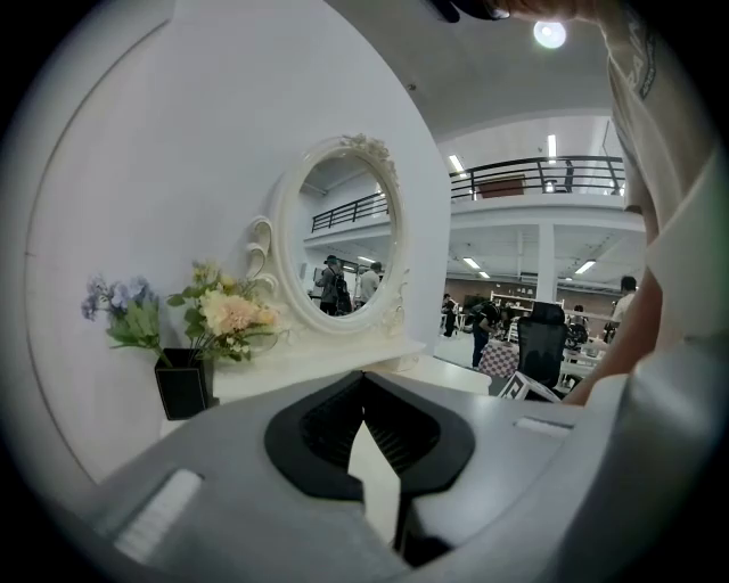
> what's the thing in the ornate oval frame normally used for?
It's a mirror, normally used for looking at your reflection.
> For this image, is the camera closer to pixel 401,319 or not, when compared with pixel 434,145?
Yep
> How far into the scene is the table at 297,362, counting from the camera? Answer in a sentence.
The depth of the table at 297,362 is 0.412 m.
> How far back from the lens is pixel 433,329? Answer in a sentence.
Pixel 433,329 has a depth from the camera of 1.189 m.
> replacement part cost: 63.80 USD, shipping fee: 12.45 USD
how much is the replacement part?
The replacement part costs 63.80 USD.
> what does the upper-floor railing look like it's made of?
It looks like it's made of black-painted metal.
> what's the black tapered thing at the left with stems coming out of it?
a flower pot or vase
